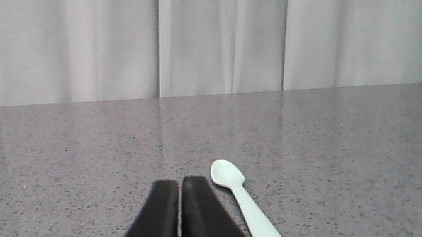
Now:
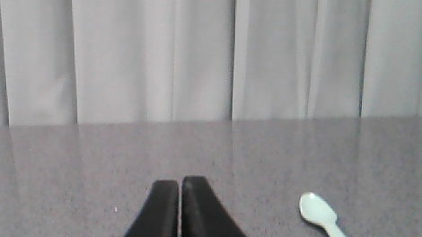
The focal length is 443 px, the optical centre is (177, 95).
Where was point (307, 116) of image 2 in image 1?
[232, 90]
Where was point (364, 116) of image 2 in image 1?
[285, 89]
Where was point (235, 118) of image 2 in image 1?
[162, 95]
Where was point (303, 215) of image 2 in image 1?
[213, 180]
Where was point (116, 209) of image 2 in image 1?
[25, 187]
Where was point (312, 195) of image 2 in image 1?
[223, 161]
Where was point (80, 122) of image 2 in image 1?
out of view
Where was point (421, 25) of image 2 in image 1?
[335, 0]
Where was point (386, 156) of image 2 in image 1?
[301, 124]
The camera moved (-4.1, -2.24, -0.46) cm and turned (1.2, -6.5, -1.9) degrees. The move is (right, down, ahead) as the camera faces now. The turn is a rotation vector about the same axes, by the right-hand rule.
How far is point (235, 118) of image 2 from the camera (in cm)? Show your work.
Same point in image 1: (162, 95)
Lens distortion: small
With the camera's turn undone = (162, 95) rotated by (-1.2, 6.5, 1.9) degrees = (212, 105)
Disparity in x = 212 - 235 = -23 px
Pixels from centre = 212 - 177 = 35 px
Depth = (focal length × move right - pixels from centre × move ahead) / disparity = (443 × (-4.1) - 35 × (-0.46)) / (-23) = (-1816.3 - (-16.1)) / (-23) = -1800.2 / (-23) = 78.3 cm
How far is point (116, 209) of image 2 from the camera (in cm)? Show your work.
Same point in image 1: (25, 187)
Lens distortion: small
With the camera's turn undone = (25, 187) rotated by (-1.2, 6.5, 1.9) degrees = (76, 189)
Disparity in x = 76 - 116 = -40 px
Pixels from centre = 76 - 177 = -101 px
Depth = (focal length × move right - pixels from centre × move ahead) / disparity = (443 × (-4.1) - (-101) × (-0.46)) / (-40) = (-1816.3 - 46.46) / (-40) = -1862.76 / (-40) = 46.6 cm
